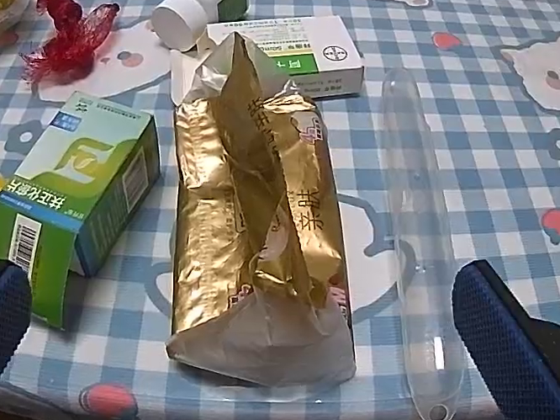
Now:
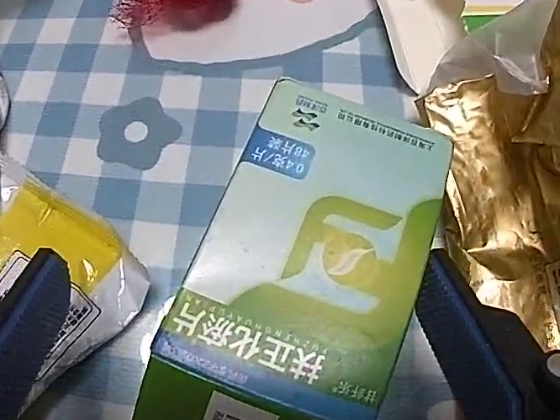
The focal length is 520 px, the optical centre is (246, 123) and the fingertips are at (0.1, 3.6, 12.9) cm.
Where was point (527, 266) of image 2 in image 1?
[221, 194]
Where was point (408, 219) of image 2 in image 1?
[116, 147]
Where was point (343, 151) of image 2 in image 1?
[94, 120]
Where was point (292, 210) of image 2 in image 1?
[65, 144]
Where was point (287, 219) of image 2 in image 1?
[62, 147]
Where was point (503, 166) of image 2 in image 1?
[216, 142]
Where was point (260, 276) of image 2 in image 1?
[46, 169]
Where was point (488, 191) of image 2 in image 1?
[203, 154]
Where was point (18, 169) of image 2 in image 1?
out of view
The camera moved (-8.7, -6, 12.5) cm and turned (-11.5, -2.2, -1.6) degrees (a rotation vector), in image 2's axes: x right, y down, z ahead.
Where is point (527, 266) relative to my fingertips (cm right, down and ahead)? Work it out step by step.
Match in image 1: (221, 194)
Lens distortion: too large to triangulate
Estimated depth ≈ 13.5 cm
Right of the camera ≈ 8.4 cm
Down from the camera ≈ 4.3 cm
Offset = (right, down, depth) - fingertips = (8.4, 4.3, 13.5) - (0.1, 3.6, 12.9) = (8.3, 0.7, 0.6) cm
Between the fingers? no
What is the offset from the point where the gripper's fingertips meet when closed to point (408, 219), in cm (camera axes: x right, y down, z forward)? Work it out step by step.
Match in image 1: (116, 147)
Lens distortion: small
Without the rotation = (116, 147) rotated by (11.5, 2.2, 1.6) degrees = (137, 39)
Parallax in x = 137 - 408 = -271 px
Pixels from centre = 137 - 246 = -109 px
Depth = (focal length · move right - pixels from centre · move ahead) / parallax = (520 · (-8.7) - (-109) · 12.5) / (-271) = (-4524 - (-1362.5)) / (-271) = -3161.5 / (-271) = 11.7 cm
Right of the camera ≈ 3.8 cm
Down from the camera ≈ 2.2 cm
Offset = (right, down, depth) - fingertips = (3.8, 2.2, 11.7) - (0.1, 3.6, 12.9) = (3.7, -1.4, -1.2) cm
Between the fingers? maybe
